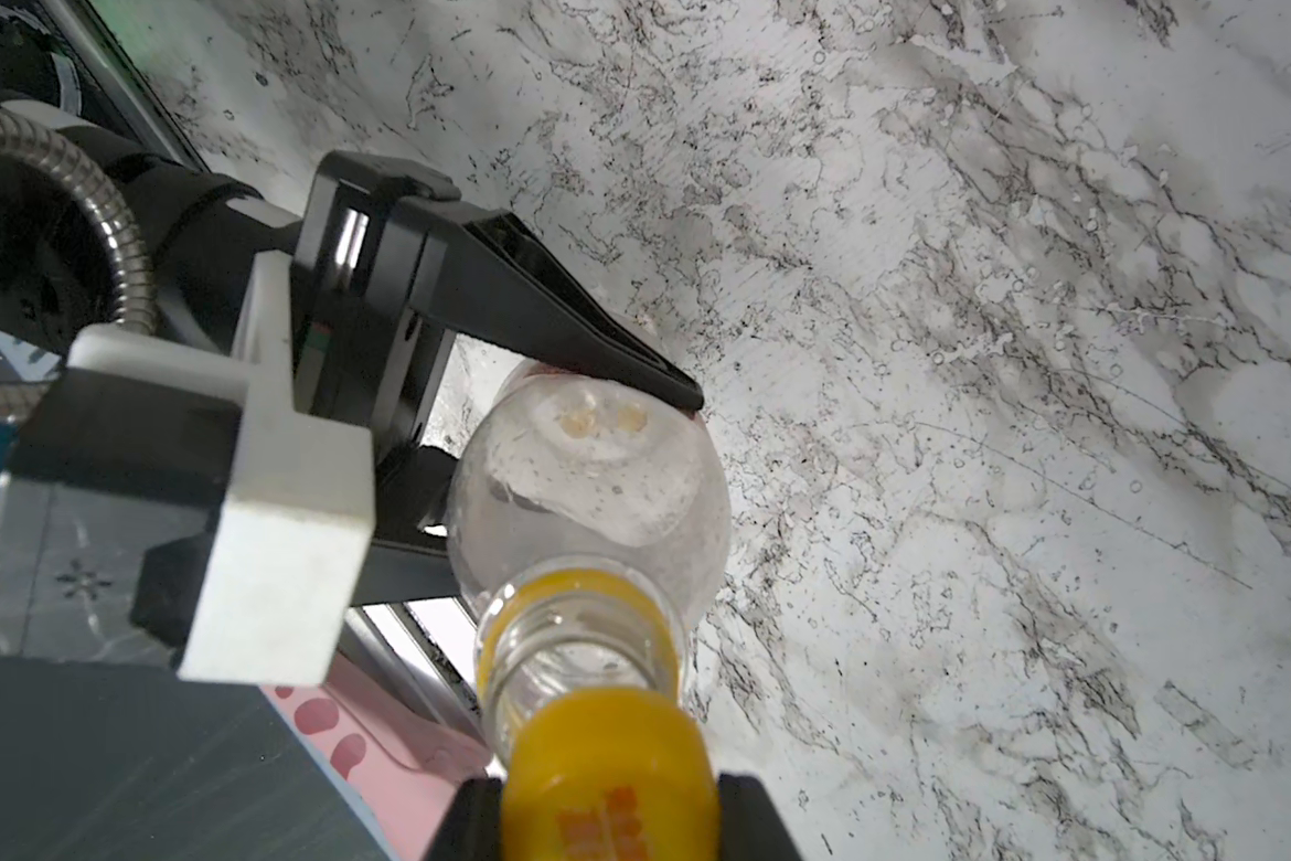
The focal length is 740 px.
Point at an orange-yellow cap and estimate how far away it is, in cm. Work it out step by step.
Location: (612, 796)
Edges: (502, 812), (717, 812)
Size in pixels = 717 - 502 = 215 px
True size ~ 2.5 cm
Depth = focal length * true size / size in pixels = 740 * 2.5 / 215 = 8.6 cm
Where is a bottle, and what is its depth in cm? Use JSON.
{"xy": [612, 860], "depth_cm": 8.5}
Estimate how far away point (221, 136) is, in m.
0.338
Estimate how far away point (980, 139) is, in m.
0.330
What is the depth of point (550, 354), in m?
0.177
